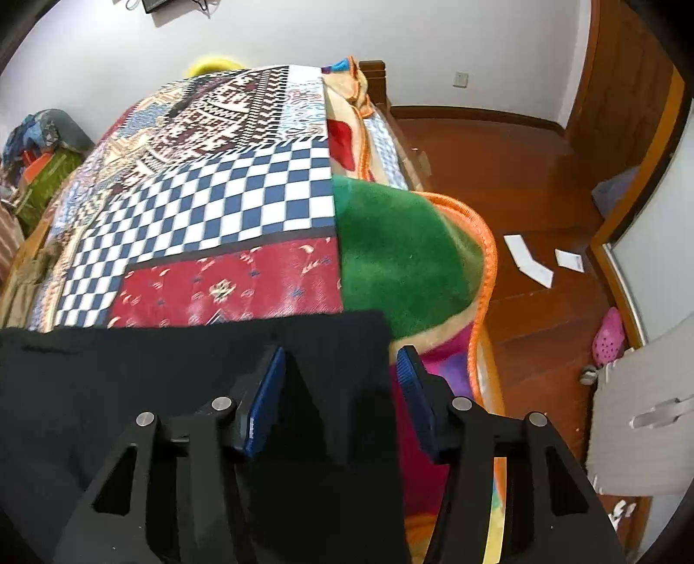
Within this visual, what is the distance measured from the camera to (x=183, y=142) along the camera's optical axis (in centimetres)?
27.5

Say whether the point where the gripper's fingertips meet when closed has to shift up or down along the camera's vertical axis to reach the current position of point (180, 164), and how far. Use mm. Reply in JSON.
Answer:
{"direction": "up", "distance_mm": 176}

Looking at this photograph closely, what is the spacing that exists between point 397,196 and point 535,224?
3.228ft

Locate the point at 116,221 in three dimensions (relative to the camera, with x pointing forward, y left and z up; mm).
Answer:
(208, 241, 71)

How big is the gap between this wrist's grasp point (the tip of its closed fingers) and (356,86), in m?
0.55

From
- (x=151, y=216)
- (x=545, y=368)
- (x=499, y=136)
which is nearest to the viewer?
(x=151, y=216)

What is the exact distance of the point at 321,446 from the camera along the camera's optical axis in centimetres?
9.8

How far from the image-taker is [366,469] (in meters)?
0.09

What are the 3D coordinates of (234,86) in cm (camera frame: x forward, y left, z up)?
(32.2, 17.2, 33.0)

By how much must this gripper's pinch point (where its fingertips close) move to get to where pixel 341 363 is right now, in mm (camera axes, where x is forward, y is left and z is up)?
(-12, 0, 2)

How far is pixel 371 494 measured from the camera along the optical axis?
88mm

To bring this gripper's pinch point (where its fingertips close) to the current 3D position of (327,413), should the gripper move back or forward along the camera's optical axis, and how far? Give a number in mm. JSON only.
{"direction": "back", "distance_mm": 24}

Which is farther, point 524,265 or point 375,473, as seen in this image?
point 524,265

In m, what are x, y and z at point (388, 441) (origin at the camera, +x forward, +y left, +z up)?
(0.100, -0.021, -0.066)

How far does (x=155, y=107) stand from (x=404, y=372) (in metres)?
0.68

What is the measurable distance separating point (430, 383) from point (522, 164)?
55.70 inches

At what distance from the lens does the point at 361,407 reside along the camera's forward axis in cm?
10.7

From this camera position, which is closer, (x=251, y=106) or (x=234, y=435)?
(x=234, y=435)

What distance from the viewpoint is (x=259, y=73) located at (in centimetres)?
32.5

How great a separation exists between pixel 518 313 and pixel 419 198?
71.2 cm

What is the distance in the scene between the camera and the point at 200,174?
0.22 metres

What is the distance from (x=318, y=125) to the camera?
0.25 meters

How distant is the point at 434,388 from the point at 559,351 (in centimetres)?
83.8

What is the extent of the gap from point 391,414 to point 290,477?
52 mm

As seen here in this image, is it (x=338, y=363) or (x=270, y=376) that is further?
(x=338, y=363)

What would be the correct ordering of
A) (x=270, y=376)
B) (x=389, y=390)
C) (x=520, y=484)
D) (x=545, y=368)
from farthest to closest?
(x=545, y=368) → (x=389, y=390) → (x=270, y=376) → (x=520, y=484)

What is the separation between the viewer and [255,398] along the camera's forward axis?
2.98 inches
